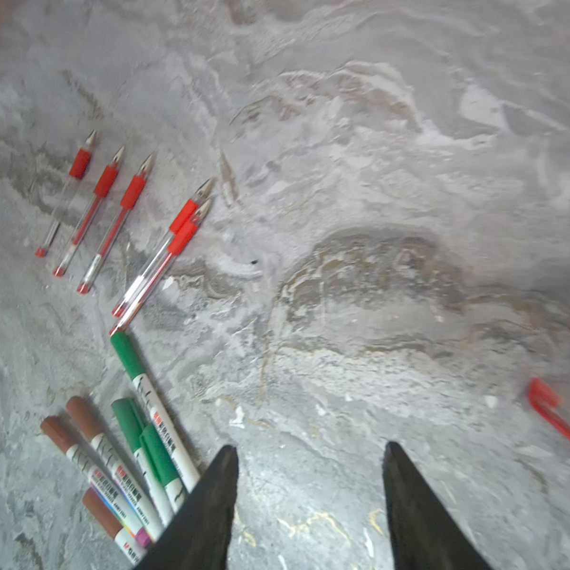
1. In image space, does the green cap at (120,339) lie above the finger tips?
yes
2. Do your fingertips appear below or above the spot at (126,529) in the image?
above
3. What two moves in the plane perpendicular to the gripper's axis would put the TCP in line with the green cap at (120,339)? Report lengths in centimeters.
16.5 left / 7.4 down
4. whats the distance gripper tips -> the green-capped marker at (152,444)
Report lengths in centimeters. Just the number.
19.3
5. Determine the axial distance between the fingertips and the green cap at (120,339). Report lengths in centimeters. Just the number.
15.7
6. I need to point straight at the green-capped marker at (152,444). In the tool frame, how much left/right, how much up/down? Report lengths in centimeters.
12.0 left / 11.7 down
